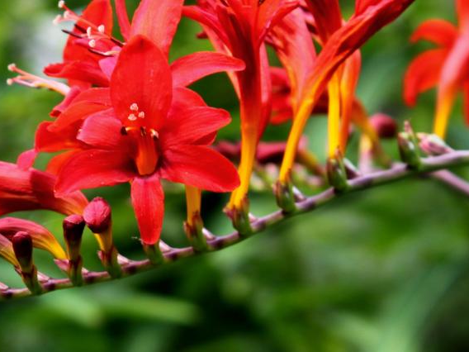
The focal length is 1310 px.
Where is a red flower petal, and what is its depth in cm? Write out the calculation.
Position in the image: (141, 83)
Endpoints: (140, 35), (142, 125)
Size in the image = sqrt((142 - 140)^2 + (125 - 35)^2) = 90 px
True size ≈ 2.6 cm
Distance from the camera = focal length * true size / size in the image = 1310 * 2.6 / 90 = 37.8 cm
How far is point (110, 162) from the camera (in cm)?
38.6
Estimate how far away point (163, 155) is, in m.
0.39
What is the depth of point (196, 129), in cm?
38.4
